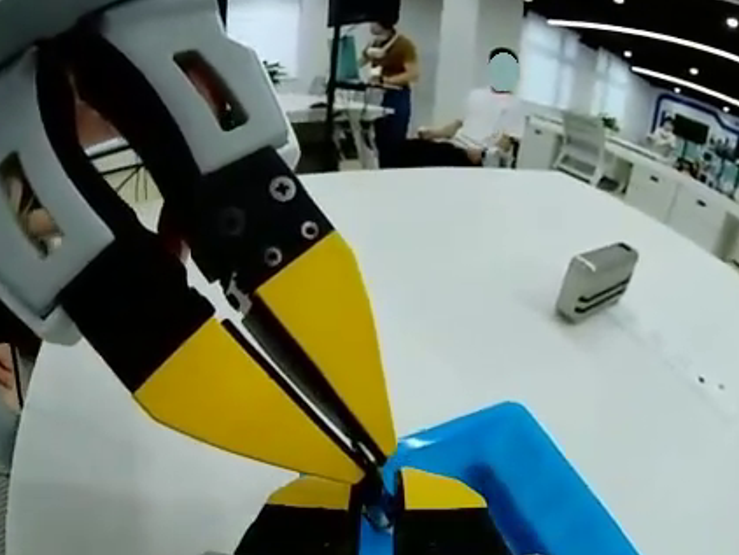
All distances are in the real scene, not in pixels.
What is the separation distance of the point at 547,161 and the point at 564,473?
309.9 cm

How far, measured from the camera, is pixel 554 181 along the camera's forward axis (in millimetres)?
855

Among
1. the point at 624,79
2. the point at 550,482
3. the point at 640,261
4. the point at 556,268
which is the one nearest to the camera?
the point at 550,482

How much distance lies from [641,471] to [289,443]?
26.6cm

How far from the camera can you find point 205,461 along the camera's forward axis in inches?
7.47

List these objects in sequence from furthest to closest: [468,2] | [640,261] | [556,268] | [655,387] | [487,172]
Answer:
[468,2] → [487,172] → [640,261] → [556,268] → [655,387]

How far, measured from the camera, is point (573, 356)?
29.4cm

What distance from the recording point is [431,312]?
1.114 ft

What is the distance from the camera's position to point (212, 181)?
6.6 cm

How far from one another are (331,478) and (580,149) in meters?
3.000

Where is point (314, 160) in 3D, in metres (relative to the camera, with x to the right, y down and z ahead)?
(-0.367, -0.780, 2.350)

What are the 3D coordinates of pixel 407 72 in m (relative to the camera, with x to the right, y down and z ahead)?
(0.245, -1.367, 2.183)

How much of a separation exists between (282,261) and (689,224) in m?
2.712

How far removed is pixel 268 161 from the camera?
0.070 metres

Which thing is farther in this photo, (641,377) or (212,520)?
(641,377)

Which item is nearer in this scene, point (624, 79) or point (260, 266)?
point (260, 266)

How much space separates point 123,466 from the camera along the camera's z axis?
0.172 metres

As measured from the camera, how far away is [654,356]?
0.292 meters

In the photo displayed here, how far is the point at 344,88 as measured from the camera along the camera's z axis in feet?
5.404

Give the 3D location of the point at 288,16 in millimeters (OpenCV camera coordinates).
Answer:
(-955, -3039, 3437)

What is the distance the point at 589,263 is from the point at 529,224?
266mm

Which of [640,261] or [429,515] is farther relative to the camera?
[640,261]
